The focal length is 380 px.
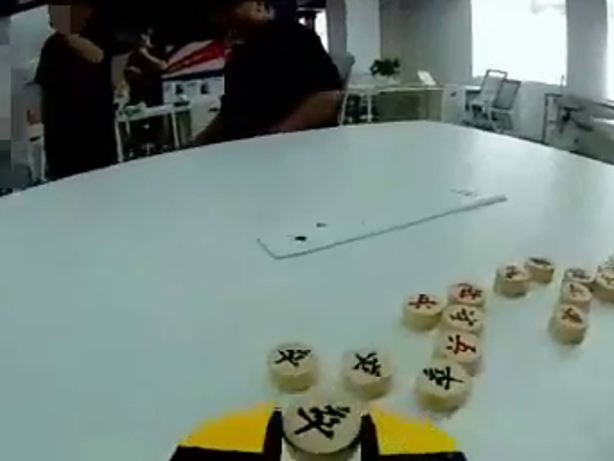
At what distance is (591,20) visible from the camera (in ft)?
9.89

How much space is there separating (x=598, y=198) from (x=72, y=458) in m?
0.62

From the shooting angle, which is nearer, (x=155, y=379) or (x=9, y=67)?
(x=155, y=379)

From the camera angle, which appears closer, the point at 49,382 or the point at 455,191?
the point at 49,382

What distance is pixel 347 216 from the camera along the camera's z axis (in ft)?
1.30

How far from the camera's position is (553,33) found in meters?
3.54

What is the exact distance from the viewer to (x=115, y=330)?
231 millimetres

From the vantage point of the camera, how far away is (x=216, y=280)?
289 millimetres

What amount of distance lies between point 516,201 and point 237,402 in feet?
1.31

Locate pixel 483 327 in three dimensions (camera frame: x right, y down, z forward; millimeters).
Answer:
(111, 60, 215)

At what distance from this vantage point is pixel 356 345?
213 mm

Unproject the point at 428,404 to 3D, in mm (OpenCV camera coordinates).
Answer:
(59, 84, 164)

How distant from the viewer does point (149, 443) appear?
149 millimetres

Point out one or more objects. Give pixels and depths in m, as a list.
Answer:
- white table (67, 352): 0.208 m

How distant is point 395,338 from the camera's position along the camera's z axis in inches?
8.49

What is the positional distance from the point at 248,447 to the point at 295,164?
0.56 meters

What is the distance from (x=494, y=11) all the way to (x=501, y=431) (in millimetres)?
5760
